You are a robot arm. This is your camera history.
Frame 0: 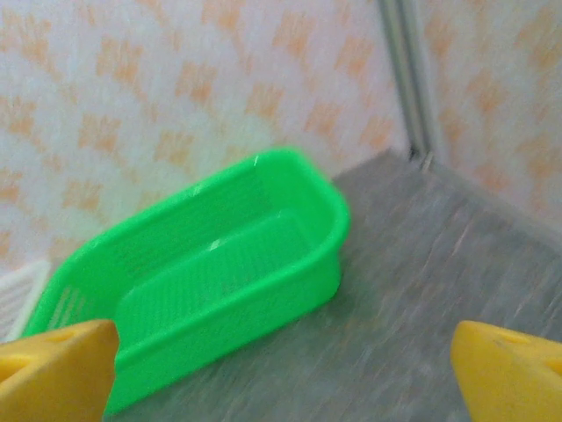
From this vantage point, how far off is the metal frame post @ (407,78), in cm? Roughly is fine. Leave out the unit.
49

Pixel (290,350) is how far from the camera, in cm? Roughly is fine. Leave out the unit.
34

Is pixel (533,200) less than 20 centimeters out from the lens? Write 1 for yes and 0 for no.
0

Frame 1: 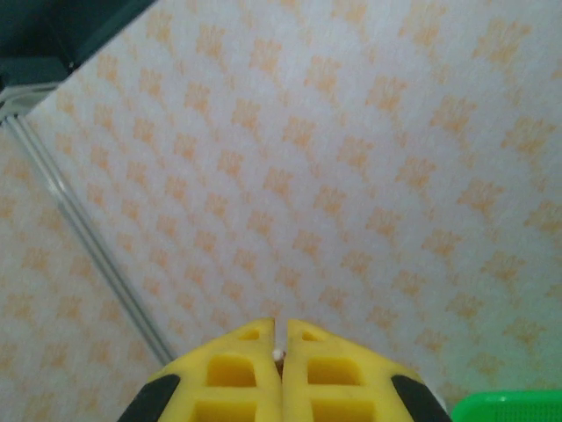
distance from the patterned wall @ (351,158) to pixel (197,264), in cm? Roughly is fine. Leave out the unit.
41

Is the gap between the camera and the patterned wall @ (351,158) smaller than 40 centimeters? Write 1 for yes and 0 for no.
0

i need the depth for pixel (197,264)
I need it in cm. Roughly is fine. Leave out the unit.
74

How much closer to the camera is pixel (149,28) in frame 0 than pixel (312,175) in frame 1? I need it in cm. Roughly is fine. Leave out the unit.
16

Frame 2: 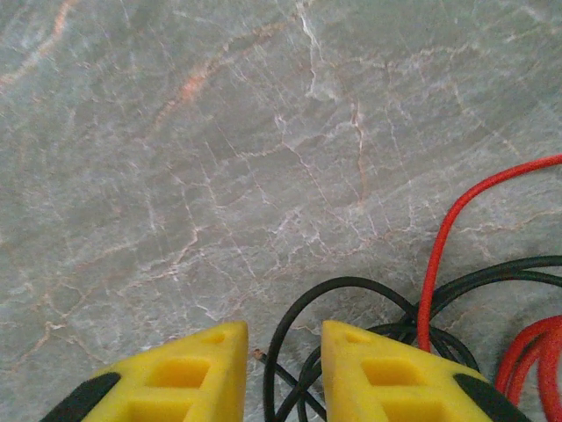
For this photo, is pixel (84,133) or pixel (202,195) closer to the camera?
pixel (202,195)

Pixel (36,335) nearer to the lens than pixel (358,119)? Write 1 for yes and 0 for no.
0

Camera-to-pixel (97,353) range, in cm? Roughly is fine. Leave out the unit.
17

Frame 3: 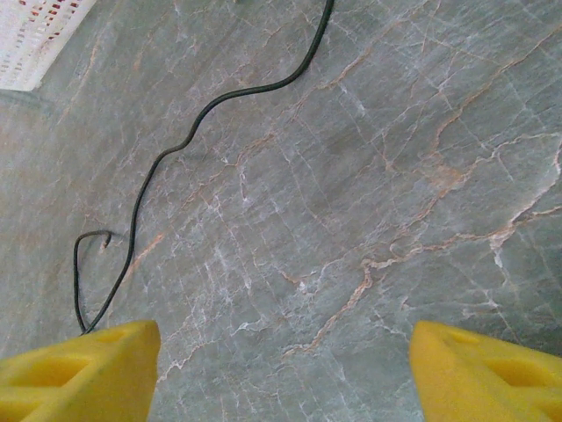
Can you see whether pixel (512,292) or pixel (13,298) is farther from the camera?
pixel (13,298)

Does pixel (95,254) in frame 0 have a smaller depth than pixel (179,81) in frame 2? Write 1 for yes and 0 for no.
0

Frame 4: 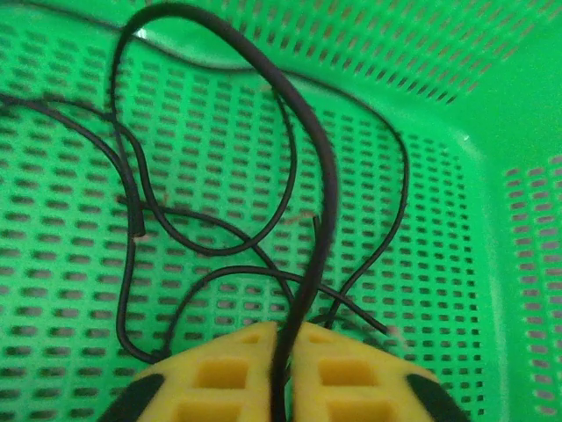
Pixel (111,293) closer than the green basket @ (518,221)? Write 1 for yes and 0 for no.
1

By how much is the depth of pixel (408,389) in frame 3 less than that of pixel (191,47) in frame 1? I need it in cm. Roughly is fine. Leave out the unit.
43

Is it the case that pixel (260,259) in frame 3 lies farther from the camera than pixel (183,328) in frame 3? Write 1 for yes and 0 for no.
0

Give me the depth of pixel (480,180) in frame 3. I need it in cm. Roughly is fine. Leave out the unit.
12

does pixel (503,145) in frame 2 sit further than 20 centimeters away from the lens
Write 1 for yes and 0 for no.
0

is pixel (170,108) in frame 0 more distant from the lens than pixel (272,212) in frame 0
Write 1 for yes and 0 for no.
0

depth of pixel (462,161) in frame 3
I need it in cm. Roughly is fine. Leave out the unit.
12

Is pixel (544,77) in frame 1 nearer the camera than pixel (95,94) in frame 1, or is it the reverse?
pixel (544,77) in frame 1

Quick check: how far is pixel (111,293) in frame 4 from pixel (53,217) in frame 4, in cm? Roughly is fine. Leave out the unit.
4

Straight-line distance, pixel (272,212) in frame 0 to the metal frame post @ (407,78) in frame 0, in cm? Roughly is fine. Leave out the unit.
28

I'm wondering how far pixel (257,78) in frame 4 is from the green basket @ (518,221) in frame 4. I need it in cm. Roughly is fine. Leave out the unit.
17

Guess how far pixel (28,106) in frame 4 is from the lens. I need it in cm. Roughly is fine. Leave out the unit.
13

